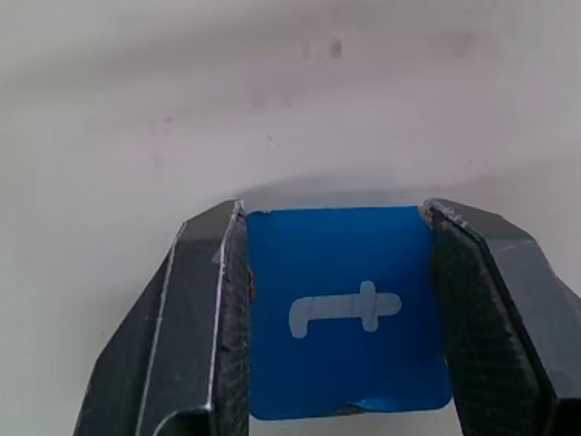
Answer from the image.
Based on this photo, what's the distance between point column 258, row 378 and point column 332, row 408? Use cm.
About 1.2 centimetres apart.
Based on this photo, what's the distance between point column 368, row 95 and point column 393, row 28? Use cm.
About 1.4 centimetres apart.
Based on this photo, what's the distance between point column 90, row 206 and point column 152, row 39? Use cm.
About 3.1 centimetres apart.
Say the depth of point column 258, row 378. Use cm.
Looks like 9.2 centimetres.
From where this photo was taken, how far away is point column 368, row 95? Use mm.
Approximately 108 millimetres.
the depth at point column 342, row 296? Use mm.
94 millimetres, roughly.
